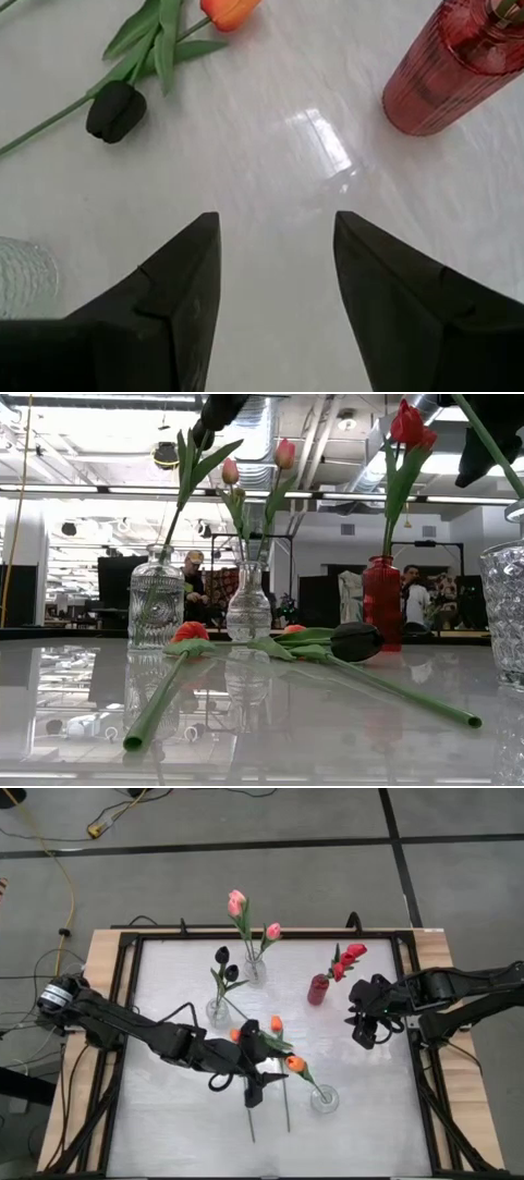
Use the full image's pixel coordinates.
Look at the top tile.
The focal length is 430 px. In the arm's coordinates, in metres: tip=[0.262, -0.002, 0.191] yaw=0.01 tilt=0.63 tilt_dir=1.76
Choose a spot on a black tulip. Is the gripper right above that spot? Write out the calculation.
Black tulip: at (116, 113)
Spot straight below the gripper: (288, 257)
Gap right in the picture ≈ -0.114 m
Gap up in the picture ≈ 0.094 m
Picture right, in the arm's axes = (cos(yaw), sin(yaw)) = (cos(0.01), sin(0.01)) = (1.000, 0.010)
Picture up, in the arm's axes = (-sin(yaw), cos(yaw)) = (-0.010, 1.000)
Move = gap right * picture right + gap up * picture up = -0.114 * (1.000, 0.010) + 0.094 * (-0.010, 1.000) = (-0.115, 0.093) m
New position = tip + move = (0.262, -0.002) + (-0.115, 0.093) = (0.147, 0.091) m
Length of the move = sqrt((-0.115)^2 + 0.093^2) = 0.148 m
Lined up (within 0.02 m)? 0.148 >= 0.02, so no
